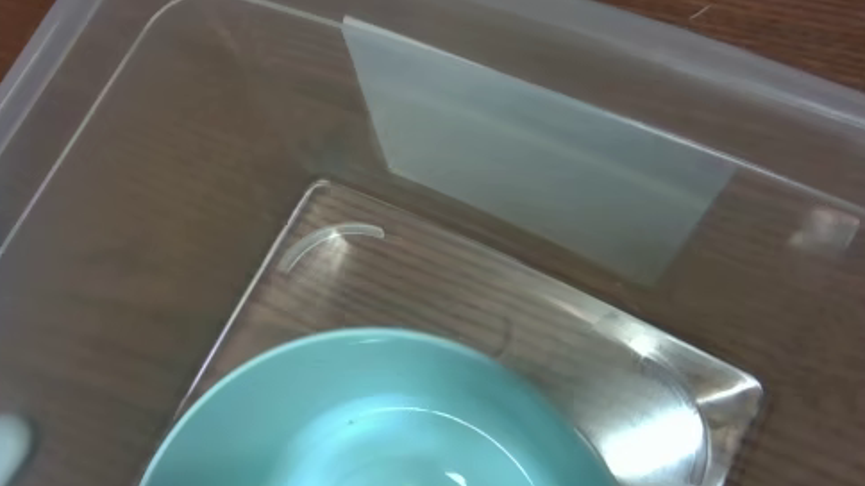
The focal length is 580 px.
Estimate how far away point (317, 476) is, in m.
0.16
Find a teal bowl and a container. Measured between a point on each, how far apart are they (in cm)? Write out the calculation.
Teal bowl: pixel (372, 422), depth: about 16.1 cm
Container: pixel (102, 234), depth: about 16.4 cm
Difference in the image plane: about 9.3 cm
Depth difference = 16.4 - 16.1 = 0.3 cm
Distance = sqrt(difference in the image plane^2 + depth difference^2) = sqrt(9.3^2 + 0.3^2) = 9.3 cm
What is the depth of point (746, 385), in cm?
16.1
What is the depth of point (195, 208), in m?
0.18
